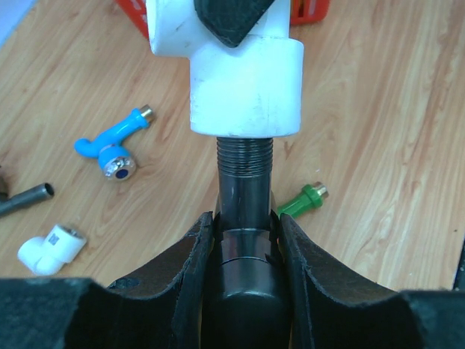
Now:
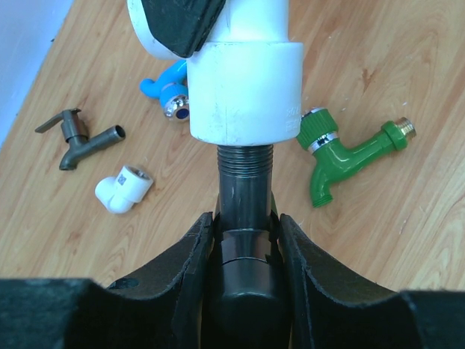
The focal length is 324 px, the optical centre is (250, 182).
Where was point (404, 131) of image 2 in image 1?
[319, 192]
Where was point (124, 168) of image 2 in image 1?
[56, 227]
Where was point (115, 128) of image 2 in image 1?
[44, 186]
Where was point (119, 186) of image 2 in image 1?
[50, 246]
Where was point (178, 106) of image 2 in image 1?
[118, 167]
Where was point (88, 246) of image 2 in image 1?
hidden
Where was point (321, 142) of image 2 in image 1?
hidden
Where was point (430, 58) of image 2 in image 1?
[334, 136]
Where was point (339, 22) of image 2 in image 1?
hidden
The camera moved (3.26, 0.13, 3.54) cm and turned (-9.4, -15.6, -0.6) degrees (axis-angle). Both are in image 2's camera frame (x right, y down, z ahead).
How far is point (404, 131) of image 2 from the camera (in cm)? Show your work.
Same point in image 1: (319, 192)
Lens distortion: small
Without the rotation = (319, 192) rotated by (9.4, 15.6, 0.6) degrees = (421, 138)
Disparity in x = 421 - 404 = 17 px
Pixels from centre = 421 - 250 = 171 px
Depth = (focal length × move right - pixels from centre × move ahead) / disparity = (324 × 3.26 - 171 × 3.54) / 17 = (1056.24 - 605.34) / 17 = 450.9 / 17 = 26.5 cm
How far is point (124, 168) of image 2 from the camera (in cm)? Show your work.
Same point in image 1: (56, 227)
Lens distortion: small
Without the rotation = (56, 227) rotated by (9.4, 15.6, 0.6) degrees = (162, 170)
Disparity in x = 162 - 124 = 38 px
Pixels from centre = 162 - 250 = -88 px
Depth = (focal length × move right - pixels from centre × move ahead) / disparity = (324 × 3.26 - (-88) × 3.54) / 38 = (1056.24 - (-311.52)) / 38 = 1367.76 / 38 = 36.0 cm
